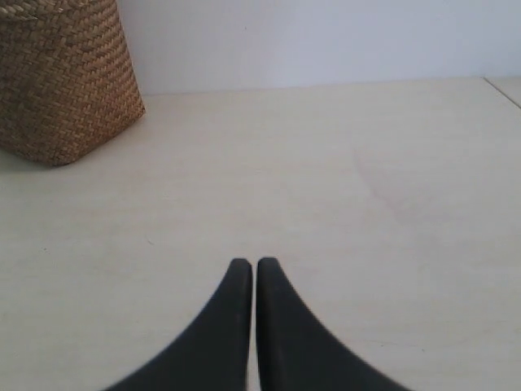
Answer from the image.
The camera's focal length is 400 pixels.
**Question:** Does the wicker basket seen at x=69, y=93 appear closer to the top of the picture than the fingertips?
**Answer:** yes

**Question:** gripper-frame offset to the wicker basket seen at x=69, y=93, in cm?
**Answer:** left: 21.2 centimetres, up: 0.1 centimetres and forward: 36.8 centimetres

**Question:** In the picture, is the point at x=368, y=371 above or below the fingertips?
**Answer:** below

